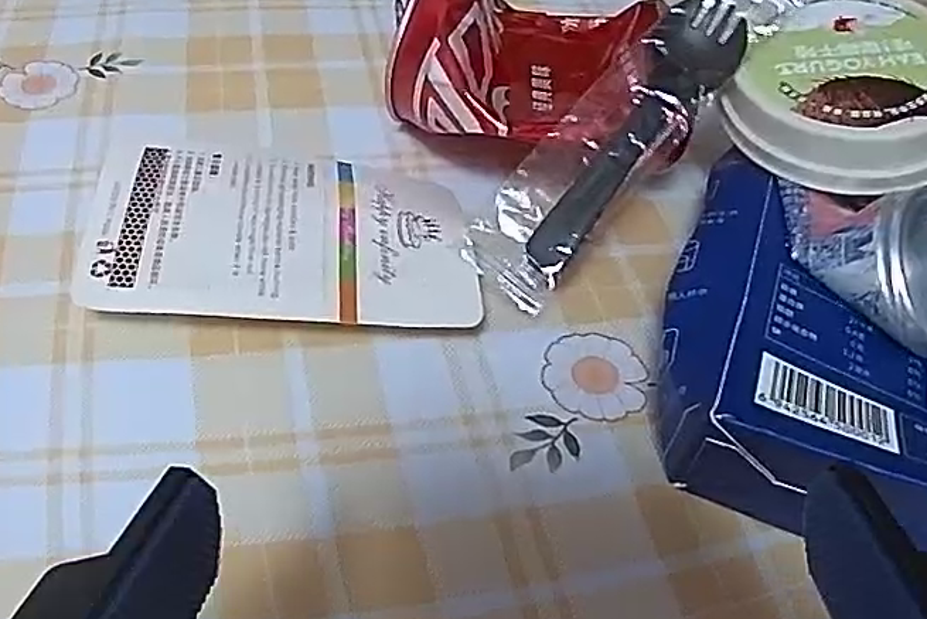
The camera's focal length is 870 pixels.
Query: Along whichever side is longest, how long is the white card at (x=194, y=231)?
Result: Roughly 10.7 cm.
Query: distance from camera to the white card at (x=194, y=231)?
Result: Roughly 23.1 cm.
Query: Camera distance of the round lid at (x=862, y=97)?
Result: Roughly 24.6 cm.
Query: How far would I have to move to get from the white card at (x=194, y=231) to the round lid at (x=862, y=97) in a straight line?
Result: Roughly 19.9 cm.
